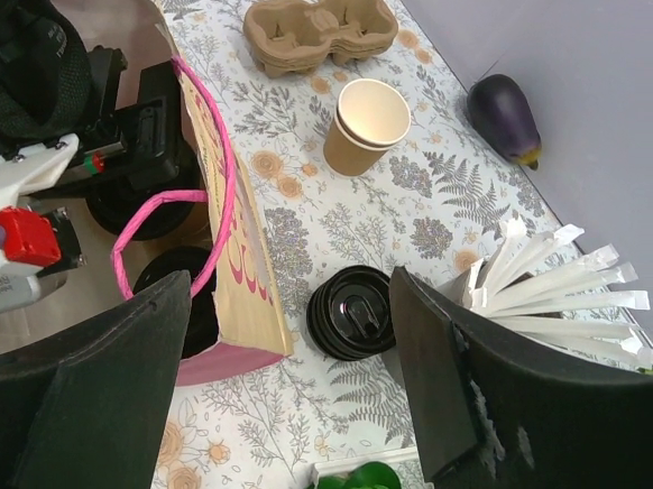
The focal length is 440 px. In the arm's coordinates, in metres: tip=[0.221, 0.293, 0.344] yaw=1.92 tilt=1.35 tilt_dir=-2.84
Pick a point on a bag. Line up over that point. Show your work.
Bag: at (112, 15)
Where the gripper would land: (215, 389)
Error right in the image: about -0.101 m
Error up in the image: about 0.191 m
Image right, in the arm's axes = (cos(yaw), sin(yaw)) = (cos(1.92), sin(1.92)) = (-0.342, 0.940)
Image up, in the arm's axes = (-sin(yaw), cos(yaw)) = (-0.940, -0.342)
Move = error right * image right + error up * image up = -0.101 * (-0.342, 0.940) + 0.191 * (-0.940, -0.342) = (-0.145, -0.160) m
Target = tip + move = (0.221, 0.293) + (-0.145, -0.160) = (0.076, 0.133) m
Length of the move = sqrt((-0.145)^2 + (-0.160)^2) = 0.216 m
Lined up before moving (within 0.02 m)? 0.216 >= 0.02, so no
